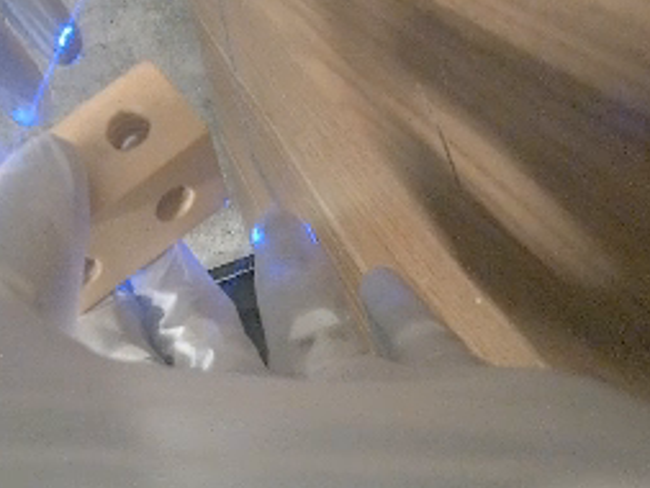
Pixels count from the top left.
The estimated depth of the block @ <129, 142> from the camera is 135 millimeters.
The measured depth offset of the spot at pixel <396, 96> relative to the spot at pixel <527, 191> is 62 millimeters.
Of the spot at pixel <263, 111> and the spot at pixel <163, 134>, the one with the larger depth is the spot at pixel <263, 111>.
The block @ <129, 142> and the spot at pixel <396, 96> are 126 millimeters apart.
